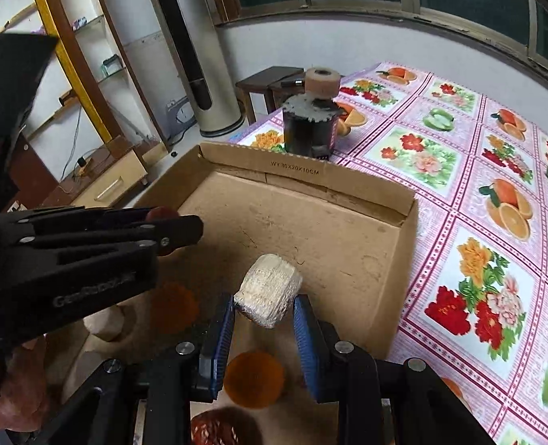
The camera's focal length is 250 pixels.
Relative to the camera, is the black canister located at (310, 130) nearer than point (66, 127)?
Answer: yep
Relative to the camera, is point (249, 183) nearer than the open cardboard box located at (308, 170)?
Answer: nope
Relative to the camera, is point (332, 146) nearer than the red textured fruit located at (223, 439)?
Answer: nope
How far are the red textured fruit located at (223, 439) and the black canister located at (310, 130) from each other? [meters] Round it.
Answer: Around 0.25 m.
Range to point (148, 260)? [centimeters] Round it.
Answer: Point (148, 260) sits about 8 cm away.
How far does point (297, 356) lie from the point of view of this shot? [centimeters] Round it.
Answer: The depth is 13 cm.
